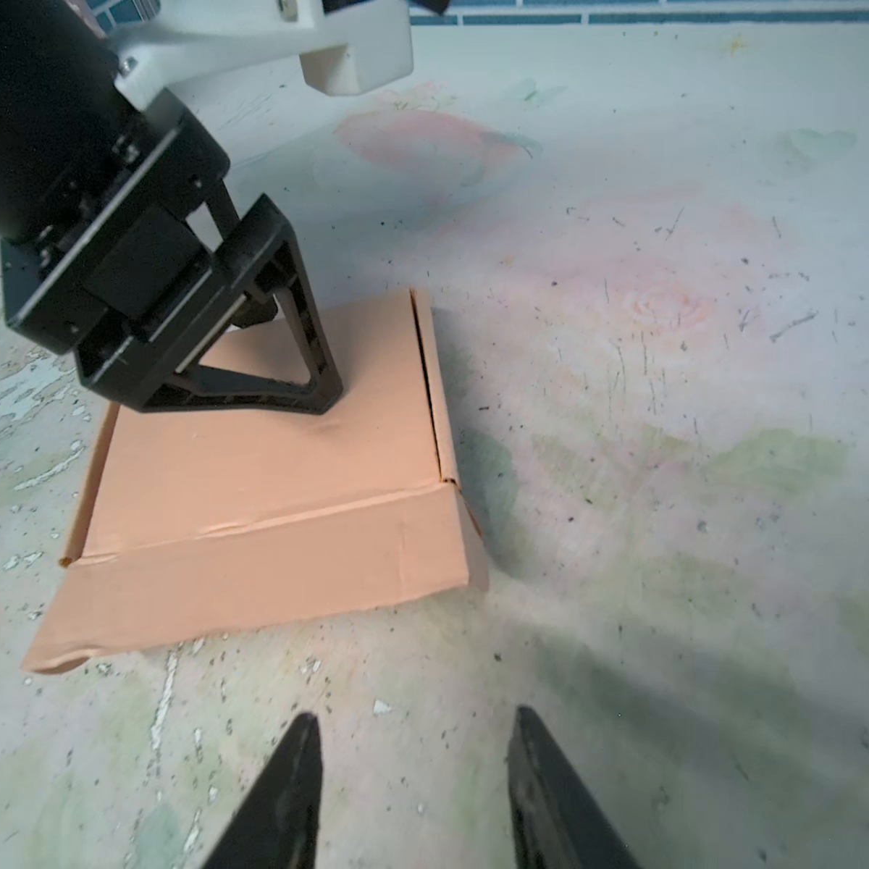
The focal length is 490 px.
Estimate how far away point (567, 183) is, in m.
0.321
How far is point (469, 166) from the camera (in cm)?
35.4
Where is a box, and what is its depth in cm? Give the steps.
Position in the image: (252, 517)
Edges: (77, 512), (451, 437)
Apparent size = √((451 - 77)² + (512 - 437)²) = 381 px
Physical size ≈ 15.0 cm
Distance from the camera = focal length · physical size / apparent size = 490 · 15.0 / 381 = 19.3 cm
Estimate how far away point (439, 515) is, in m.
0.166
